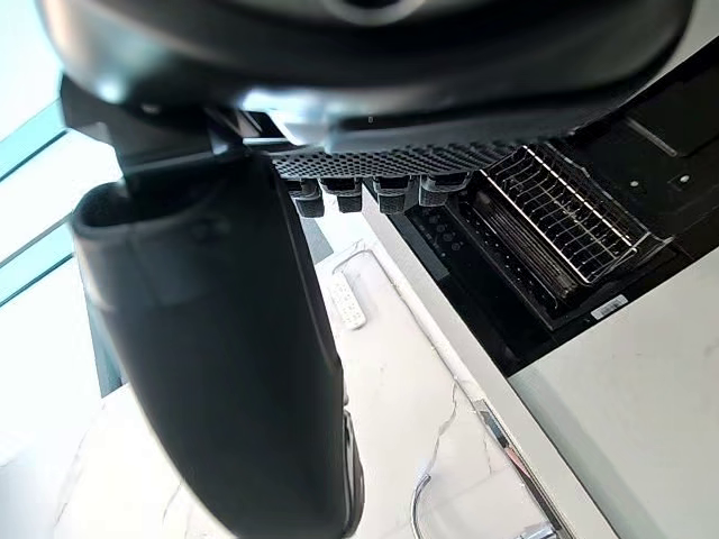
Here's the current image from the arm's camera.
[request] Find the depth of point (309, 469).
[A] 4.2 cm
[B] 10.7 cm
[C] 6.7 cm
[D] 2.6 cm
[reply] [C] 6.7 cm
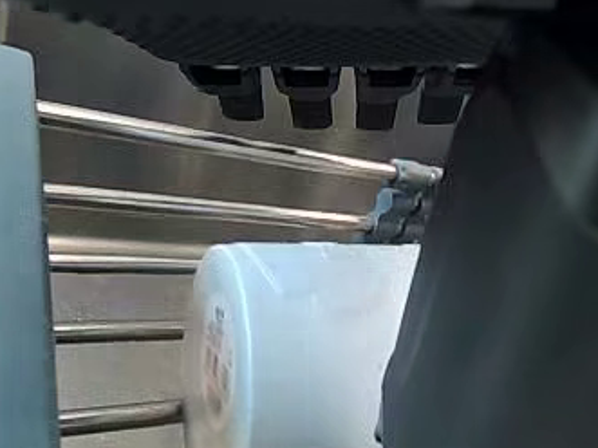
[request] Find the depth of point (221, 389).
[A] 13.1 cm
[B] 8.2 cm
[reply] [A] 13.1 cm
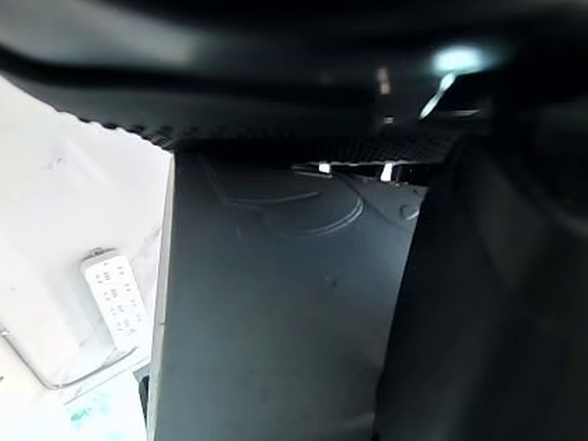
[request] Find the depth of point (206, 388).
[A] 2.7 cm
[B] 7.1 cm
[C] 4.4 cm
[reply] [B] 7.1 cm
